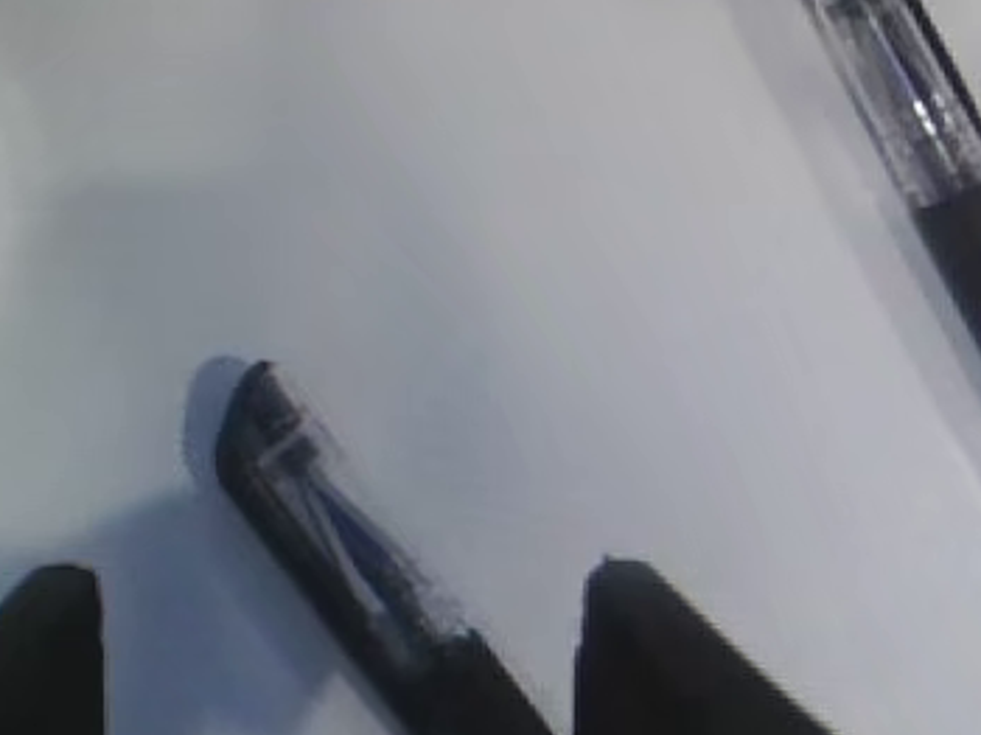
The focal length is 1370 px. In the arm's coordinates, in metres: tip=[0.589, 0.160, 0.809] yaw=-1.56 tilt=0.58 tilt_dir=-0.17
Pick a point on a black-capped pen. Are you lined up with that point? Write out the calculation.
Black-capped pen: at (360, 556)
Going straight down, the gripper lands at: (300, 643)
Error right in the image ≈ 0.006 m
Error up in the image ≈ 0.010 m
Image right, in the arm's axes = (cos(yaw), sin(yaw)) = (cos(-1.56), sin(-1.56)) = (0.011, -1.000)
Image up, in the arm's axes = (-sin(yaw), cos(yaw)) = (1.000, 0.011)
Move = error right * image right + error up * image up = 0.006 * (0.011, -1.000) + 0.010 * (1.000, 0.011) = (0.010, -0.006) m
Goal = tip + move = (0.589, 0.160) + (0.010, -0.006) = (0.599, 0.154) m
Distance to move = sqrt(0.010^2 + (-0.006)^2) = 0.012 m
Lined up (within 0.02 m)? 0.012 < 0.02, so yes
